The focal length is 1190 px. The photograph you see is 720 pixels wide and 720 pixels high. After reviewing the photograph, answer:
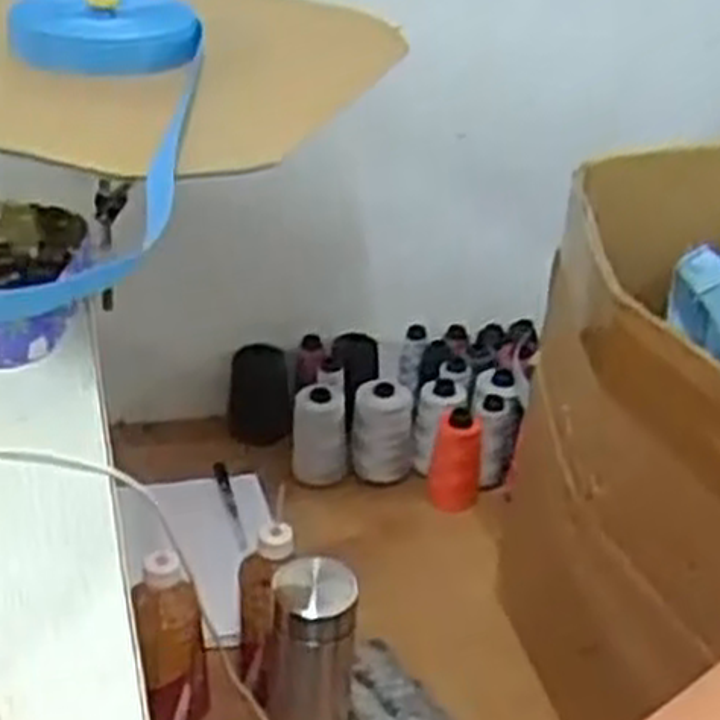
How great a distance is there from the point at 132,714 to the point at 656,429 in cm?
38.5

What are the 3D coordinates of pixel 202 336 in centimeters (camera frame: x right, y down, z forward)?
(-18.1, -2.7, 135.9)

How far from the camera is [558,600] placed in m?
0.98

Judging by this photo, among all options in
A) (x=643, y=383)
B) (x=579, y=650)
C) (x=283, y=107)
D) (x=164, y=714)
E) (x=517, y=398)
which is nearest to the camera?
(x=643, y=383)

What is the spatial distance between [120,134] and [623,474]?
438 mm

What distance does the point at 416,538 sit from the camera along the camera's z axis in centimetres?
133.9

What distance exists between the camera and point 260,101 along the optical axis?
2.747ft

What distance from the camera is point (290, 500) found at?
4.477 ft

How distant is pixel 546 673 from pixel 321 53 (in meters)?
0.53

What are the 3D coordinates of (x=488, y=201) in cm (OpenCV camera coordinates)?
(14.7, -18.2, 139.5)

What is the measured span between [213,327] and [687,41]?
57.7 cm

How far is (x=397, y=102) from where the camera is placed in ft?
4.01

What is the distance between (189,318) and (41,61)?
53.5 cm

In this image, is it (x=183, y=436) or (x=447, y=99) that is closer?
(x=447, y=99)

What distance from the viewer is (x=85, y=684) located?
573 mm

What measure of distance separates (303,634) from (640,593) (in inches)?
10.55

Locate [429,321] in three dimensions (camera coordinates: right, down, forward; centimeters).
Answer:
(8.5, -4.7, 147.8)

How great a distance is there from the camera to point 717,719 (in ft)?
1.51

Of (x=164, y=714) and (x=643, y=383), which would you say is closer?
(x=643, y=383)

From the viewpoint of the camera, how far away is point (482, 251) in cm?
144.3

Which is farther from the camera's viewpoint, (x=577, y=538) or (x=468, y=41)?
(x=468, y=41)

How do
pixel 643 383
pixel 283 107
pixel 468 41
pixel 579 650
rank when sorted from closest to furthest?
pixel 643 383 < pixel 283 107 < pixel 579 650 < pixel 468 41

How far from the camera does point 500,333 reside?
1458 millimetres
